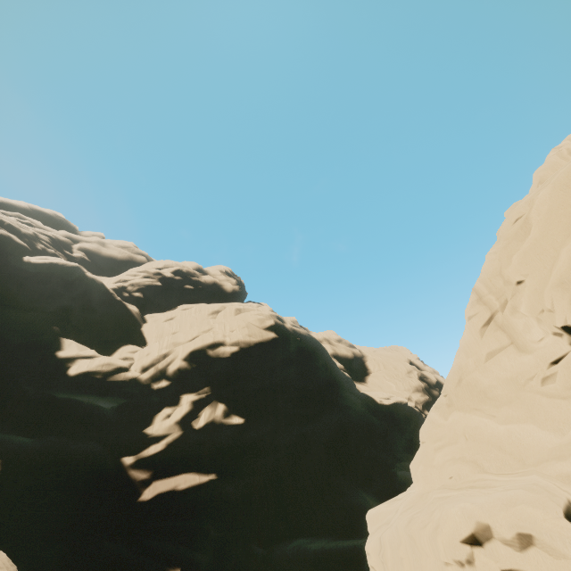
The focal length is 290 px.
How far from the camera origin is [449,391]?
1648 cm

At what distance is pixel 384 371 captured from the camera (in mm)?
77812

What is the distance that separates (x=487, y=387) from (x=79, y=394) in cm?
3921

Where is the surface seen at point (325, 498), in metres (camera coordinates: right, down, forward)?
(4.87, 26.09, 35.00)

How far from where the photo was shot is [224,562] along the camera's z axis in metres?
27.0

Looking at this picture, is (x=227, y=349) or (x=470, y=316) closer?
(x=470, y=316)

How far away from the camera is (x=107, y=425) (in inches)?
1298

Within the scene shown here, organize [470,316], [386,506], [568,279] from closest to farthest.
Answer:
[568,279], [470,316], [386,506]

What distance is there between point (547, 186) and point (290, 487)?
1475 inches

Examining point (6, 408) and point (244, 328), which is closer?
point (6, 408)

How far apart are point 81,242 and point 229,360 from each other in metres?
57.6

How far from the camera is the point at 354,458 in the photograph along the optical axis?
4366 cm

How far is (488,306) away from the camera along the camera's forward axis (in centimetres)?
1692

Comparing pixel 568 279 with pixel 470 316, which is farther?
pixel 470 316

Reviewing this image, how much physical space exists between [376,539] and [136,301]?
50.4m

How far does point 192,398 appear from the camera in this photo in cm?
3512

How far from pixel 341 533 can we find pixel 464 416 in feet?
90.1

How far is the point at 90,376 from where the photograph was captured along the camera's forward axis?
3309 cm

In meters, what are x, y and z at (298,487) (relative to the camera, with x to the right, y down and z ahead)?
(1.55, 24.22, 34.22)

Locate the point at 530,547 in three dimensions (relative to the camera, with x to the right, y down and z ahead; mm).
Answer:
(7566, 8090, 8820)

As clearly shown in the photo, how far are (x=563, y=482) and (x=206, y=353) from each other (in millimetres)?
34856

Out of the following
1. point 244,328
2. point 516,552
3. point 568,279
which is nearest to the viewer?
point 516,552

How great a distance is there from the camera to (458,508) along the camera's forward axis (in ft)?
33.9
